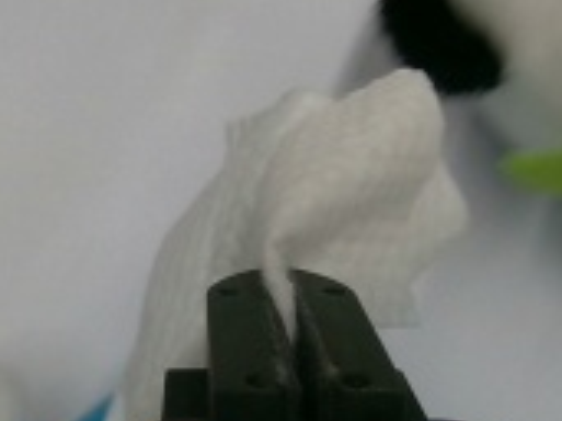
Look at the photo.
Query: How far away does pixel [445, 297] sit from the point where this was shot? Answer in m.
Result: ~0.222 m
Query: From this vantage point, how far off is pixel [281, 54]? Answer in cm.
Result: ~26.7 cm
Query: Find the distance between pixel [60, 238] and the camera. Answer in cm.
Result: ~24.2 cm
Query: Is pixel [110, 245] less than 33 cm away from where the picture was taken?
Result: Yes
